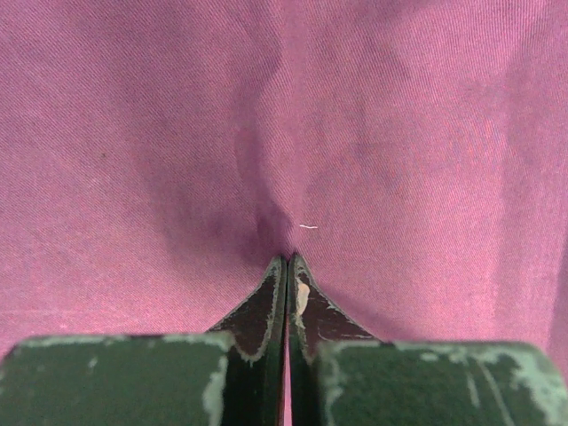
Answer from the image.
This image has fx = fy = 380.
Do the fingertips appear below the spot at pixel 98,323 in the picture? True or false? false
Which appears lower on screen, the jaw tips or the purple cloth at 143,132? the jaw tips
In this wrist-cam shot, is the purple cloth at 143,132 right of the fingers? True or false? false
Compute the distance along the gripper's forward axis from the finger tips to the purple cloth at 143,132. 0.016 m
